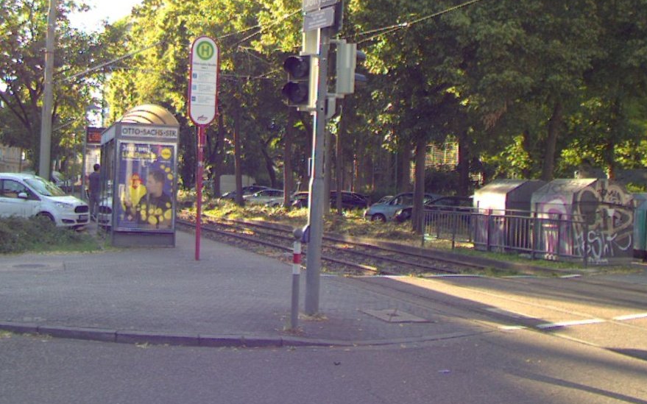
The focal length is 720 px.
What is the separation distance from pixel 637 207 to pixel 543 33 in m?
5.50

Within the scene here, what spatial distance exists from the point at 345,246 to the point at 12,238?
8.54 metres

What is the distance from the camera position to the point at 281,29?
23432mm

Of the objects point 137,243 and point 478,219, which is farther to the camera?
point 478,219

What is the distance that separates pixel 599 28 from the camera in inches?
945

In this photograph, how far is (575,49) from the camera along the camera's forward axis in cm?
2220

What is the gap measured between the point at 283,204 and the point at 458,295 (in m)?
25.5

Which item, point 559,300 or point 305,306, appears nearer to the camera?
point 305,306

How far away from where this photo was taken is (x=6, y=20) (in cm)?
3530

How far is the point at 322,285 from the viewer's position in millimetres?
10520

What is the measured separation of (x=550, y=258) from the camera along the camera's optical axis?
1668 centimetres

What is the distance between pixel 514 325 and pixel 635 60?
1685 centimetres

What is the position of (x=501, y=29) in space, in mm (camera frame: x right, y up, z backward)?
(4505, 4361, -20087)

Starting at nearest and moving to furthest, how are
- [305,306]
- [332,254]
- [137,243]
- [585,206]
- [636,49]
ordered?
[305,306]
[137,243]
[332,254]
[585,206]
[636,49]

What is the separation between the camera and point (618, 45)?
23.2m

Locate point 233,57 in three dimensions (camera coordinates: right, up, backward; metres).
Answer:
(-3.93, 6.04, -31.29)

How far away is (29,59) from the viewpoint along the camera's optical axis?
106 feet

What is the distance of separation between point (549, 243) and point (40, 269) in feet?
36.2

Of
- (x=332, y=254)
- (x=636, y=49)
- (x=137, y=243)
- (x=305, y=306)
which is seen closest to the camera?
(x=305, y=306)

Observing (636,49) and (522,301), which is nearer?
(522,301)

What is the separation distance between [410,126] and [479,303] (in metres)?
14.5

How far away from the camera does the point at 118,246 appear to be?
13.8m

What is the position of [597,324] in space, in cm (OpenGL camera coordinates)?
(298, -131, -892)
